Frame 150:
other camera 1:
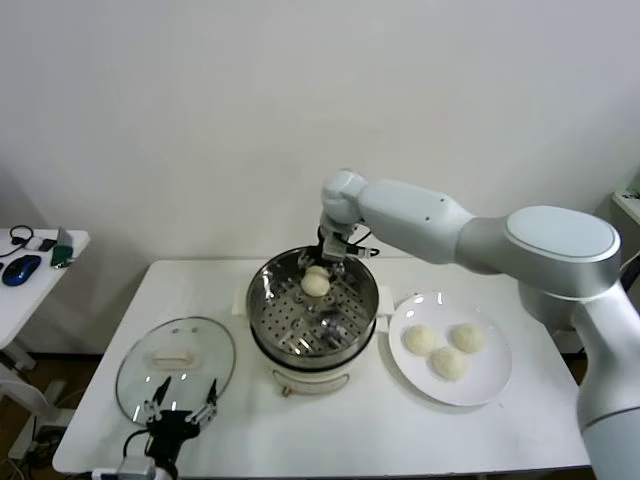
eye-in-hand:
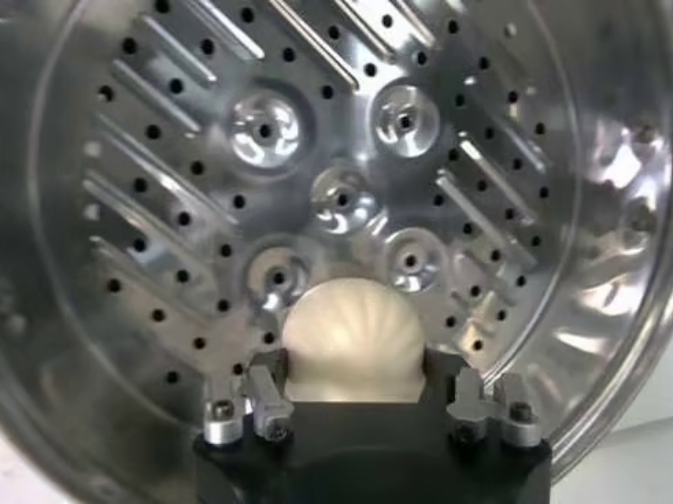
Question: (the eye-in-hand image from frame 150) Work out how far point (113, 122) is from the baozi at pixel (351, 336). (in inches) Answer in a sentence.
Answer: My estimate is 6 in.

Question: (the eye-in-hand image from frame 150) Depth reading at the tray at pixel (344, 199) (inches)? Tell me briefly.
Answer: Roughly 9 in.

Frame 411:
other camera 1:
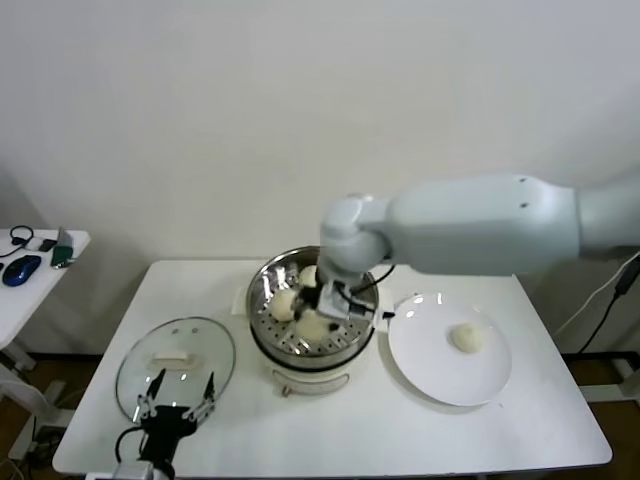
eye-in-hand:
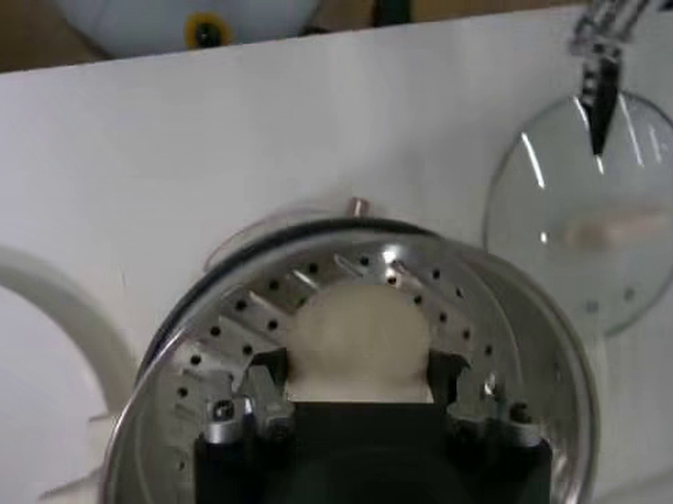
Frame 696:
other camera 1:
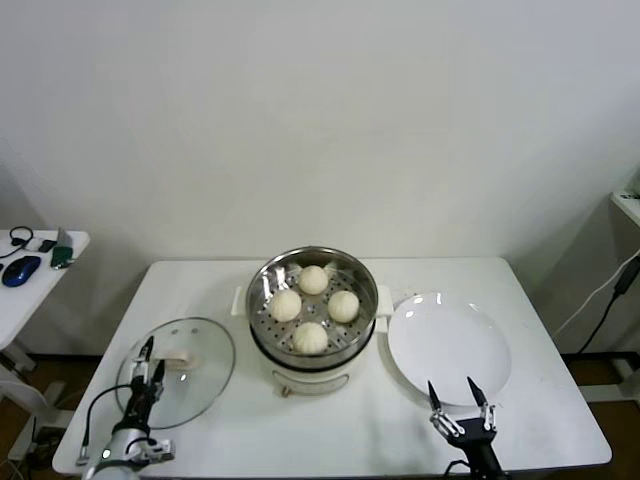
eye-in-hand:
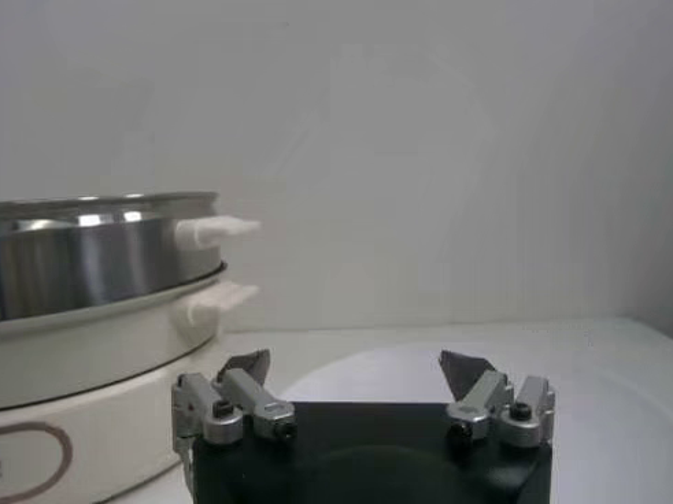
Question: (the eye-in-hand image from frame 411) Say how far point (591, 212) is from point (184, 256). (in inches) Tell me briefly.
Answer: Somewhere around 18 in.

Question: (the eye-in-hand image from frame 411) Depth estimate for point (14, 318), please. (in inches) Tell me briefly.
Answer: About 15 in from the camera.

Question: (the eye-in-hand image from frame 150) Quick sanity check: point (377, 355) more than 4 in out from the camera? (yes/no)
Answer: Yes.

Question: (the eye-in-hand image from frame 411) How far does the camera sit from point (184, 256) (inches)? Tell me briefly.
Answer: Maybe 16 in.

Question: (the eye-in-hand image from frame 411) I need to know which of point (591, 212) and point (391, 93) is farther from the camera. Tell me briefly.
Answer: Point (591, 212), I'd say.

